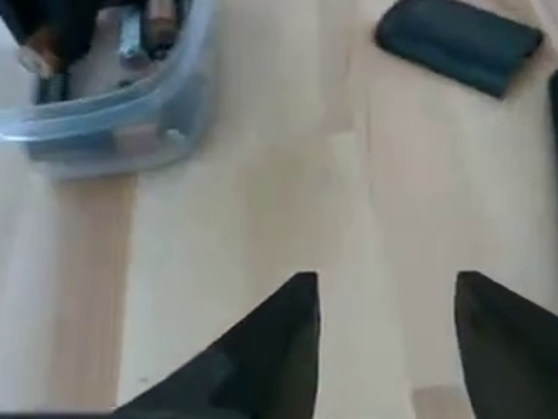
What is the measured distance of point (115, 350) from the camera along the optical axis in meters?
0.191

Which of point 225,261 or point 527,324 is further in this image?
point 225,261

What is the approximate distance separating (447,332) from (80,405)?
0.116m

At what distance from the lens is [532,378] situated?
0.070 m

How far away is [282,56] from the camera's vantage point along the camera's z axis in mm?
256

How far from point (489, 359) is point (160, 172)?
170 mm

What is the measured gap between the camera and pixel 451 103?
0.223 metres

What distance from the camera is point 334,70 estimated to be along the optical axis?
0.246 meters

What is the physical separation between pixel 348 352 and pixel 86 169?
0.418 feet

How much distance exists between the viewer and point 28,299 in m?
0.208

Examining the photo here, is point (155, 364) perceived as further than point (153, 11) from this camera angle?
No

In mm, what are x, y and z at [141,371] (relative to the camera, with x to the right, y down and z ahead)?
(-43, 51, 185)

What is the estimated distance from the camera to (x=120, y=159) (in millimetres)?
226

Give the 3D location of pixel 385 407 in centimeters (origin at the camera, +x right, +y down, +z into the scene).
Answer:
(3.1, 5.8, 16.4)

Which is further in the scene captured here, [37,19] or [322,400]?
[37,19]

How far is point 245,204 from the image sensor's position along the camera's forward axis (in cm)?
21.4

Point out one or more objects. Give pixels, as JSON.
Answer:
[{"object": "clear plastic tub", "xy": [73, 122]}]
